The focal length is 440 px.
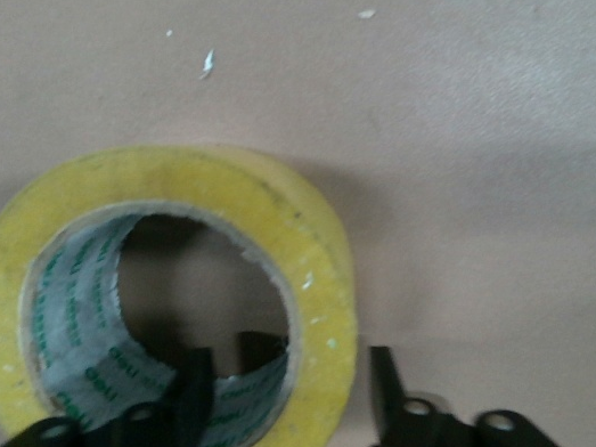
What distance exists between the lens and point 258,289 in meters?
0.158

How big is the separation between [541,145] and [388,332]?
7.9cm

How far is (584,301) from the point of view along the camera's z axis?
0.141 m

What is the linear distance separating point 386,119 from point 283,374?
0.091m

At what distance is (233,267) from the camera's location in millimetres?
158

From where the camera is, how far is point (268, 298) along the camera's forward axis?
6.24 inches

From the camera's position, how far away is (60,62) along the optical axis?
0.149 m

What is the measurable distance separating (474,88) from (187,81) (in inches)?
3.64

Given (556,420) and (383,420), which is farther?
(556,420)

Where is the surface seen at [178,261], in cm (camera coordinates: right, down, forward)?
(-4.2, 1.3, 16.0)

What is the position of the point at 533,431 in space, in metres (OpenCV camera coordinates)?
(0.055, 0.048, 0.101)

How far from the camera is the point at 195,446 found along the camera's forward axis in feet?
0.452

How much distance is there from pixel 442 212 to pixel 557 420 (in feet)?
0.272

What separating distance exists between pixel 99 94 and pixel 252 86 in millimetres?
52

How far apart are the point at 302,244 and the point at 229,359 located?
0.252 feet

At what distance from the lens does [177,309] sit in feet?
0.535

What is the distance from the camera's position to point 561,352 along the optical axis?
5.69 inches

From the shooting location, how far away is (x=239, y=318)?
16.1 centimetres

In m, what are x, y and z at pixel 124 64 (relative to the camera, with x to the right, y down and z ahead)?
(-0.057, -0.053, 0.146)

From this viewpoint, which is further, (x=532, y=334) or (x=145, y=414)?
(x=532, y=334)

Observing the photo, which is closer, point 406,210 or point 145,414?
point 145,414
